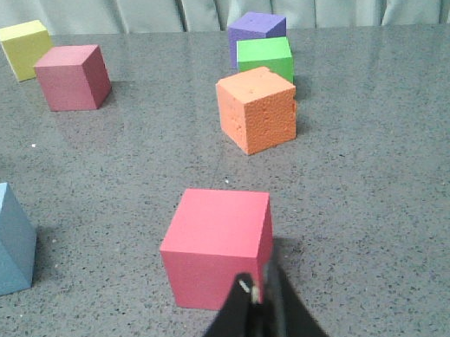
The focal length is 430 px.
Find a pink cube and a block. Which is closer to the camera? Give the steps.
Pink cube: at (71, 74), depth ≈ 50.8 cm
Block: at (218, 238), depth ≈ 27.0 cm
Comparison: 27.0 < 50.8
Closer to the camera: block
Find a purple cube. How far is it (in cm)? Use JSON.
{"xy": [254, 24], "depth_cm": 56.6}
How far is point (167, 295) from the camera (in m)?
0.312
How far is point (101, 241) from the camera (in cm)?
36.0
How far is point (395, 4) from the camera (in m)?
0.676
